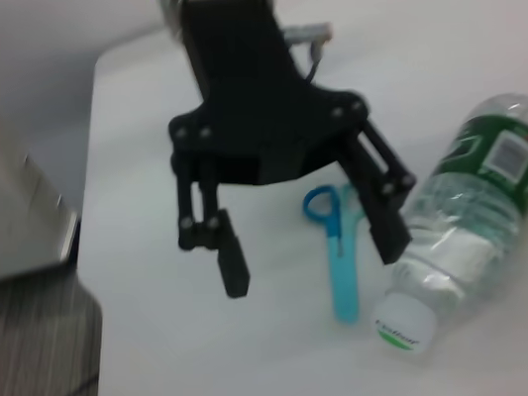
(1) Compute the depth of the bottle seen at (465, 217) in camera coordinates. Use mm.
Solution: 326 mm, roughly.
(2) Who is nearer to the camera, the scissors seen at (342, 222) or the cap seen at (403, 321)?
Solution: The nearer one is the cap.
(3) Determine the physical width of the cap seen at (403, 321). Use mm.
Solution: Just about 31 mm.
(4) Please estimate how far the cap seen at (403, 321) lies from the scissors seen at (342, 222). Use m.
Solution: approx 0.121 m
